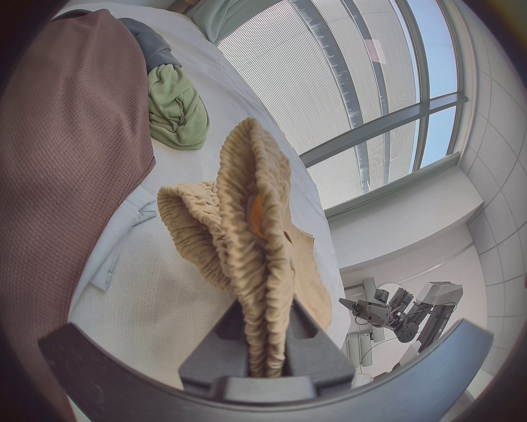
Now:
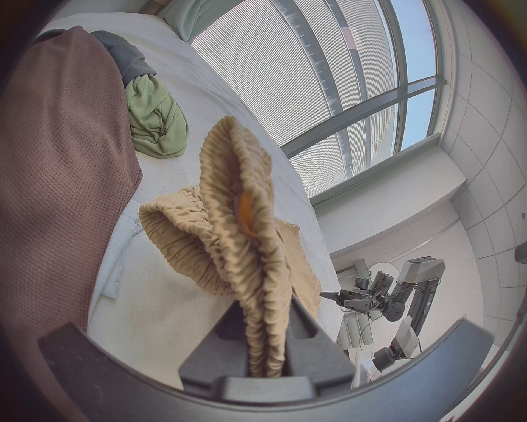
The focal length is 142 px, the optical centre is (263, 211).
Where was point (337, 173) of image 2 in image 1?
[353, 187]
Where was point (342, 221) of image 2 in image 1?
[354, 236]
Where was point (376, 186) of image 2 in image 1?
[392, 204]
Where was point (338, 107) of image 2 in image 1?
[359, 120]
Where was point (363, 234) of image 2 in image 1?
[375, 252]
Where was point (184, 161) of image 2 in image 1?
[201, 155]
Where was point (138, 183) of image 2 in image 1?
[149, 170]
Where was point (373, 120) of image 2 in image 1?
[393, 135]
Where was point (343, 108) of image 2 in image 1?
[364, 121]
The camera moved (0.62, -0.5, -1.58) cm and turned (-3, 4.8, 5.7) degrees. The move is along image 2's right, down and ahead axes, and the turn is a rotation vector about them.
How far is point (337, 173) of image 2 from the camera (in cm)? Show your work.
Match in image 1: (353, 187)
Lens distortion: too large to triangulate
Depth: about 181.5 cm
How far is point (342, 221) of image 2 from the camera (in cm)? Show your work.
Match in image 1: (354, 236)
Lens distortion: too large to triangulate
Depth: about 193.9 cm
